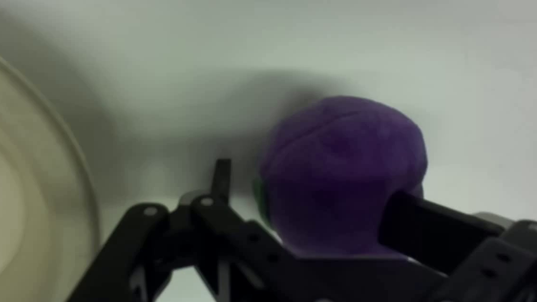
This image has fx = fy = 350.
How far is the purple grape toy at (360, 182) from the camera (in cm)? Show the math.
Physical span ≈ 6.4 cm
Opposite edges: (260, 166), (422, 192)
Span in the image = √((422 - 260)² + (192 - 166)²) = 164 px
Depth = focal length · physical span / span in the image = 350 · 6.4 / 164 = 13.7 cm
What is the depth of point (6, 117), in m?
0.110
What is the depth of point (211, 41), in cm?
15.4
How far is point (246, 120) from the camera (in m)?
0.164
